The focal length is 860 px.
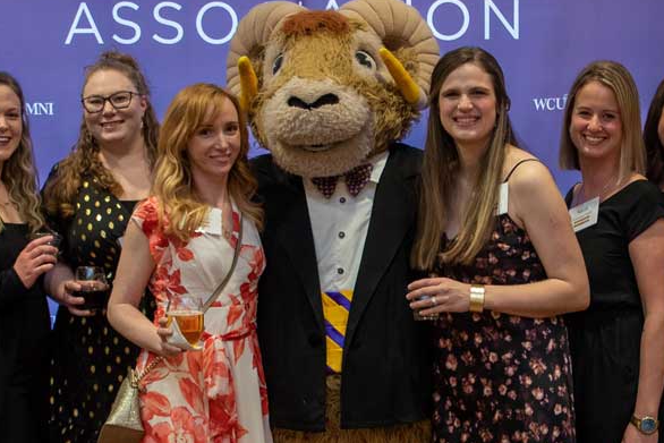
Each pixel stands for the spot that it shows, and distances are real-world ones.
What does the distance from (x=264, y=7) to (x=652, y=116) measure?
1.22 m

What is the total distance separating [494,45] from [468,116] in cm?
115

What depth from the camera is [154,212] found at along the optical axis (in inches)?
86.8

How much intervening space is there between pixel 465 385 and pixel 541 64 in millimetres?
1523

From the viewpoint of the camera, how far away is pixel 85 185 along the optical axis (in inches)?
101

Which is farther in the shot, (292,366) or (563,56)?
(563,56)

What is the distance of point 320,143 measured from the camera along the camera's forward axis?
228 centimetres

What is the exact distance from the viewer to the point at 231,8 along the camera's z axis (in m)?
3.29

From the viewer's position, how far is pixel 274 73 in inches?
98.1

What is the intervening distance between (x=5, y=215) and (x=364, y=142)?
105cm

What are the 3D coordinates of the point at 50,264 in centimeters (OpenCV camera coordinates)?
(-76, 12, 231)

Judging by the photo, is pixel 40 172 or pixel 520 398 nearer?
pixel 520 398

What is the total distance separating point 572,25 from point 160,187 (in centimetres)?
184

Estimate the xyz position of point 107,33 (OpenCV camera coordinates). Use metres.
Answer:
(-0.86, -0.71, 3.28)

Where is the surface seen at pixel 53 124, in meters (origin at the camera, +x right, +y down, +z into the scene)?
(-1.06, -0.37, 3.28)

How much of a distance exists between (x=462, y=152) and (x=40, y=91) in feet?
5.81

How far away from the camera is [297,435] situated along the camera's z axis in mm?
2366

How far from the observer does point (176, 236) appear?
2.19 meters

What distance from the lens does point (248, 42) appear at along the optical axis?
8.64ft

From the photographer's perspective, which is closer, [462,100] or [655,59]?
[462,100]

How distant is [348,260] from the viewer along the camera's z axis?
2.35 metres
